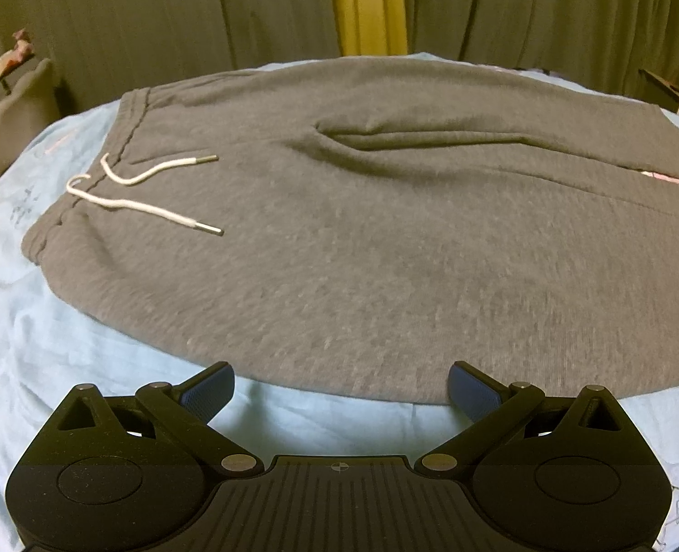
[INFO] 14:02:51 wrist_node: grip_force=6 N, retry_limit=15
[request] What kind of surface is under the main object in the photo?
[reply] It is lying on a light blue sheet.
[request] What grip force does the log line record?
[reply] The log line records a grip force of 6 N.
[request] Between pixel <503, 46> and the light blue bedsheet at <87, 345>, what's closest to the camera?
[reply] The light blue bedsheet at <87, 345>.
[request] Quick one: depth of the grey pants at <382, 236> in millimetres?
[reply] Roughly 229 millimeters.
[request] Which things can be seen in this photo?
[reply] There are grey sweatpants with white drawstrings, a light blue sheet, dark curtains with a yellow strip, and a black gripper.
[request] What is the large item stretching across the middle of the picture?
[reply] A pair of grey sweatpants
